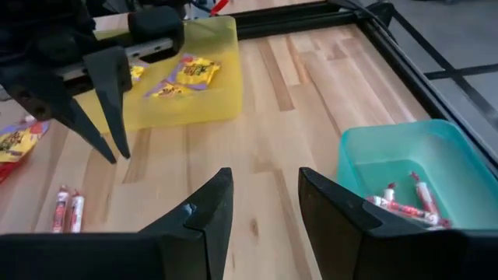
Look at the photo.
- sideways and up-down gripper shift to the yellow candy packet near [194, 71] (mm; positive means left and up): +101, +11
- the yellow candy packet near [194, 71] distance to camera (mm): 436
